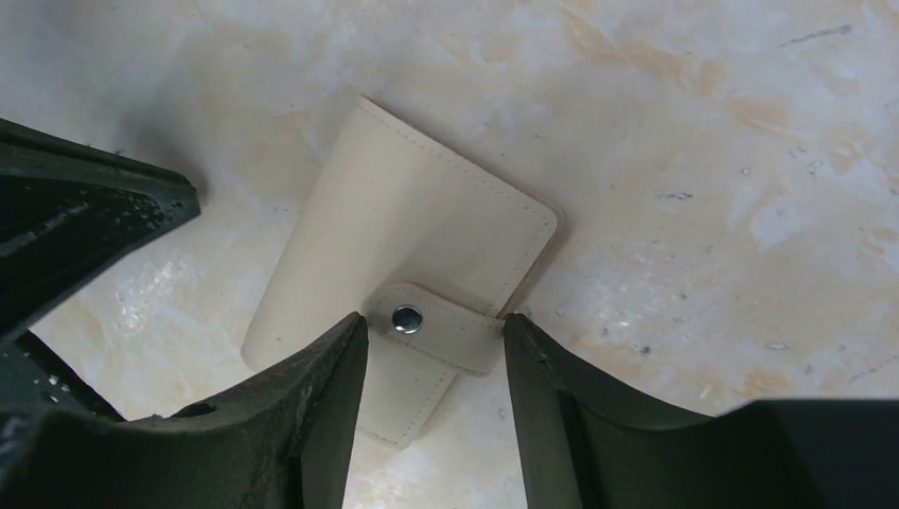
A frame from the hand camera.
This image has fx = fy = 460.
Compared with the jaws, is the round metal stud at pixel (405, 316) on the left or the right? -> Left!
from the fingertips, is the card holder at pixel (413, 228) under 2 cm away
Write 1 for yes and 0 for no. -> 0
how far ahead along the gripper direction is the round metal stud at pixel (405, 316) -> 0.6 cm or so.
